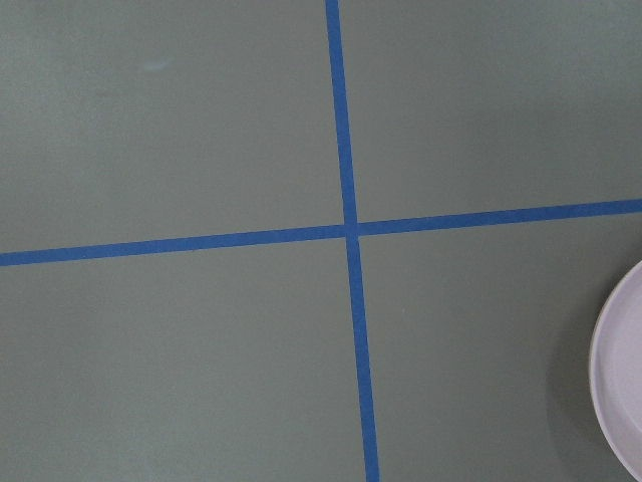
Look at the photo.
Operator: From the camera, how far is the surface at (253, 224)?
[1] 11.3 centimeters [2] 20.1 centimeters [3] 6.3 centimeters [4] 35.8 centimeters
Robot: [4] 35.8 centimeters
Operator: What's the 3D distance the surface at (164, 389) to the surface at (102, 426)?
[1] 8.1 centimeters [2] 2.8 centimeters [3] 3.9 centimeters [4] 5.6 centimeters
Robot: [4] 5.6 centimeters
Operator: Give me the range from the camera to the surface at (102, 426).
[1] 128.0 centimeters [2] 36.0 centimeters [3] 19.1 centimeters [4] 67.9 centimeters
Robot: [2] 36.0 centimeters
